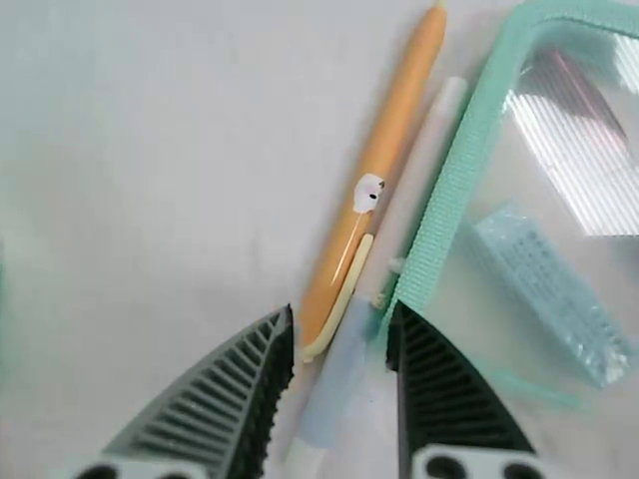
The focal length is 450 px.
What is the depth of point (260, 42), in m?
0.182
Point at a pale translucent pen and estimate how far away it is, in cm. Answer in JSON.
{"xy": [344, 370], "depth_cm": 15.2}
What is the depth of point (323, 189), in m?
0.169
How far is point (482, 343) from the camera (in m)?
0.154
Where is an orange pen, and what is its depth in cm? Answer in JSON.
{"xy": [380, 179], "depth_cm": 16.0}
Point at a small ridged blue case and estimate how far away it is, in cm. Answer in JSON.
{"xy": [554, 289], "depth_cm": 15.2}
